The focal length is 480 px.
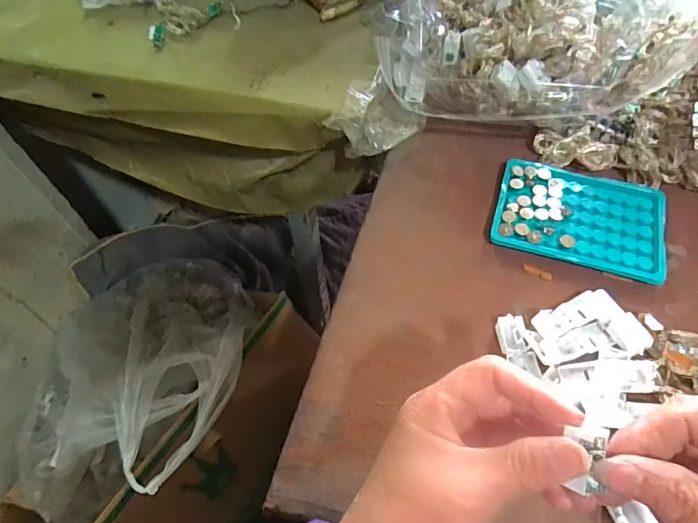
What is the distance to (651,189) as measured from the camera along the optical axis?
411 mm

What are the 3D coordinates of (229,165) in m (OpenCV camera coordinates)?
(-0.135, -0.109, 0.540)

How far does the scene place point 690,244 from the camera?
0.391 m

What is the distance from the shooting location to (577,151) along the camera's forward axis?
426 mm

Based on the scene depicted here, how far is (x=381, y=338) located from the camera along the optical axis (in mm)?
352

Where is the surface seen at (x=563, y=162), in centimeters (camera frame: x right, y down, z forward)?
(19.4, -9.0, 43.3)

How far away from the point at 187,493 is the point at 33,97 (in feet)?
1.605

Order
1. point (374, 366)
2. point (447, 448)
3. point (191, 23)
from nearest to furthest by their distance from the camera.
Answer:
point (447, 448), point (374, 366), point (191, 23)

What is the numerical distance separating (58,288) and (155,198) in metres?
0.441

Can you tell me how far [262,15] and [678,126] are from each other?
1.428 feet

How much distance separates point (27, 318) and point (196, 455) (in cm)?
34.5

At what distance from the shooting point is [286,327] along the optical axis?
641mm

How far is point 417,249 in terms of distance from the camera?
1.311ft

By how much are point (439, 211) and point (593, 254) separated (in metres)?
0.128

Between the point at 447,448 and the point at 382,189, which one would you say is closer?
the point at 447,448

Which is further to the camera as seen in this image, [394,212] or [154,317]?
[154,317]

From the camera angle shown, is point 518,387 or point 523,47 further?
point 523,47

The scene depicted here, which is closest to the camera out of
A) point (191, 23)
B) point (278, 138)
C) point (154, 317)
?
point (278, 138)

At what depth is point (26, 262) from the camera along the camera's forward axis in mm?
671

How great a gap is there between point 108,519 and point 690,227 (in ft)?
2.034

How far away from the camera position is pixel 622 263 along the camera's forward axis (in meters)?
0.372

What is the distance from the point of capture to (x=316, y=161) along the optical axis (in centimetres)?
52.4

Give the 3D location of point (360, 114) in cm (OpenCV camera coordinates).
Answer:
(1.0, -13.4, 43.4)
